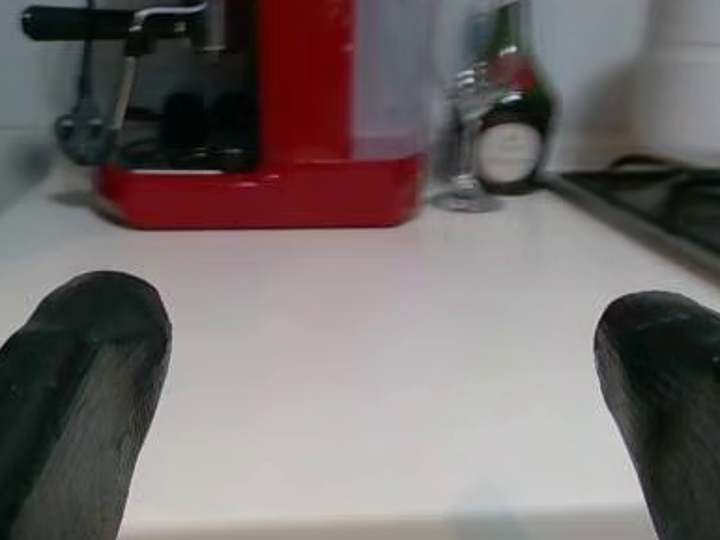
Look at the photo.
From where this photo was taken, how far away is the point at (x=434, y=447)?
278 mm
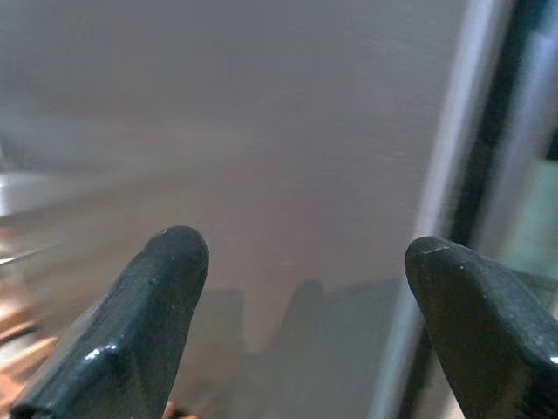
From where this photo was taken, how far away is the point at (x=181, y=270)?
79 mm
